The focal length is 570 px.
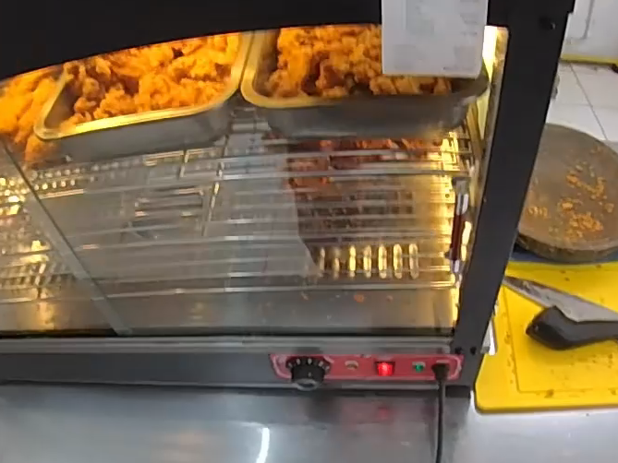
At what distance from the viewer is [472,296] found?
1.844ft

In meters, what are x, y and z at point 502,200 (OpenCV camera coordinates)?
(0.156, -0.030, 0.444)

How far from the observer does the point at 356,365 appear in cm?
69.3

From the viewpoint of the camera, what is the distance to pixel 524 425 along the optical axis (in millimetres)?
690

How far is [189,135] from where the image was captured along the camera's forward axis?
534mm

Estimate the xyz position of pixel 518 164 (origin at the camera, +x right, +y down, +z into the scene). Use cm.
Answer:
(15.9, -5.7, 41.5)

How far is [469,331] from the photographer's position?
601 millimetres

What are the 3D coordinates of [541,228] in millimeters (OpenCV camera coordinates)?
(358, -16, 831)

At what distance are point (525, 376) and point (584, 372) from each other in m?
0.088

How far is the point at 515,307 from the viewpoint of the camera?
0.794 meters

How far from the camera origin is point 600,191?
87.2 centimetres

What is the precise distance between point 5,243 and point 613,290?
3.268 feet

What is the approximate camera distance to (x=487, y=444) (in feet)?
2.305

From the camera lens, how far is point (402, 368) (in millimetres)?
690
